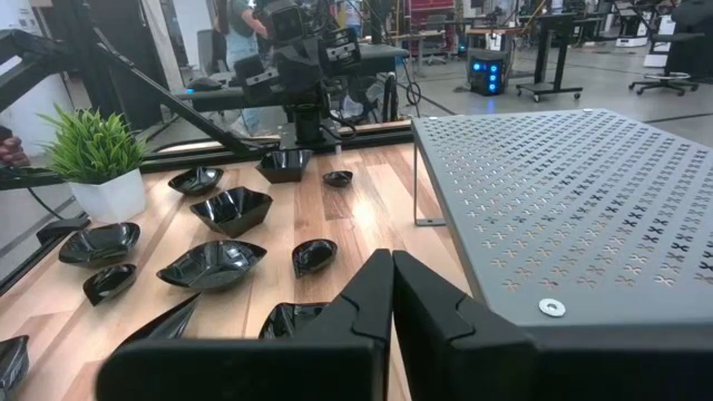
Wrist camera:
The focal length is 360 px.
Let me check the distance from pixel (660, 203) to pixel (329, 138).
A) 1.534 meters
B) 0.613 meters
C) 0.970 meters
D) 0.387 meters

B) 0.613 meters

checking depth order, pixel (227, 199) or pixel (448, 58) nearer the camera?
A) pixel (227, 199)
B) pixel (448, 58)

A) pixel (227, 199)

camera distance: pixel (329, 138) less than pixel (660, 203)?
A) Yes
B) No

B) No

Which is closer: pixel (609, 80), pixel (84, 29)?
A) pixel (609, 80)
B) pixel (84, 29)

B) pixel (84, 29)

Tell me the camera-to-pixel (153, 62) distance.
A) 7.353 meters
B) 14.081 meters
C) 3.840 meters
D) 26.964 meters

C) 3.840 meters

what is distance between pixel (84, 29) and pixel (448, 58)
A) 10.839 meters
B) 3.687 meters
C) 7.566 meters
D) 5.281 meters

D) 5.281 meters

